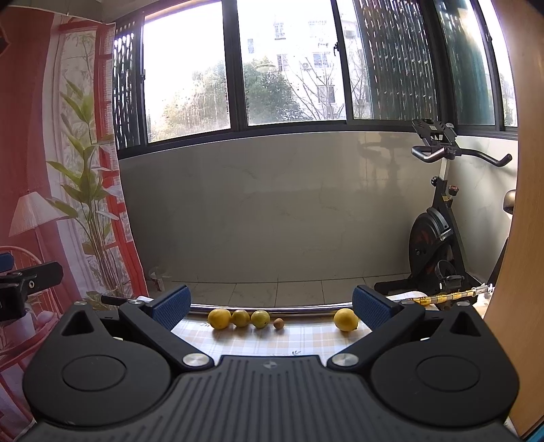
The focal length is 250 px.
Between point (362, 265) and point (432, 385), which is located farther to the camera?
point (362, 265)

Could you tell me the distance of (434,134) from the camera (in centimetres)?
104.5

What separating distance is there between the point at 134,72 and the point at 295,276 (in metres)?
1.975

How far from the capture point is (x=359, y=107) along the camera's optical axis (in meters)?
1.485

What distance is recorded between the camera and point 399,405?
37 millimetres

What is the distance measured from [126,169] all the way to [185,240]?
2.250ft

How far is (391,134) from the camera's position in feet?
4.468

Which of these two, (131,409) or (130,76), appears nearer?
(131,409)

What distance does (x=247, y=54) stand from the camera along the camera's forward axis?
56.59 inches

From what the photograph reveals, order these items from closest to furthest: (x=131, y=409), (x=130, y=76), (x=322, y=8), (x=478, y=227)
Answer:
(x=131, y=409) → (x=478, y=227) → (x=322, y=8) → (x=130, y=76)

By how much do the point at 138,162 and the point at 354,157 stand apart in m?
1.443

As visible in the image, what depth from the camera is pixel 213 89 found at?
153.9 cm

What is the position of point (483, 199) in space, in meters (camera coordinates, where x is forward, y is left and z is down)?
(0.995, -1.140, -0.132)

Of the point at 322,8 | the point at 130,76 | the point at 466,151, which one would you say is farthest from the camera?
the point at 130,76

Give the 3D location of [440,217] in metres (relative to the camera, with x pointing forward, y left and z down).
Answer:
(1.070, -0.858, -0.034)

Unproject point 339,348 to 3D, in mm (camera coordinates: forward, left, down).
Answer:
(509, -158, 279)

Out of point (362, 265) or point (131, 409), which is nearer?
point (131, 409)

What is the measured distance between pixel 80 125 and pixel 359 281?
5.945 ft

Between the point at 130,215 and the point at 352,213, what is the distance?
5.173ft

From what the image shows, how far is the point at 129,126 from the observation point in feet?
5.465

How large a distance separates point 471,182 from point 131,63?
8.371 ft

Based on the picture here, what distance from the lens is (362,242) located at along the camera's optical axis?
1.589m

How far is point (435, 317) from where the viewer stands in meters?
0.073
